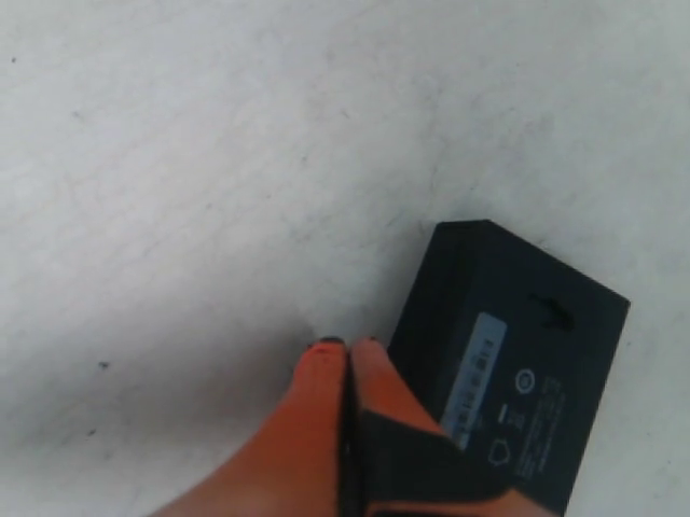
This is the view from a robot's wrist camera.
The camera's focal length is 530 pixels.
Find the depth of the spot at (335, 184). Round it.

13cm

How far from the camera would you say the spot at (331, 396) is? Round it.

9cm

Is the distance from the camera to the spot at (344, 153) greater than the distance to the spot at (23, 411)?

yes

Please verify whether the lens is less than 6cm from the spot at (438, 363).

no

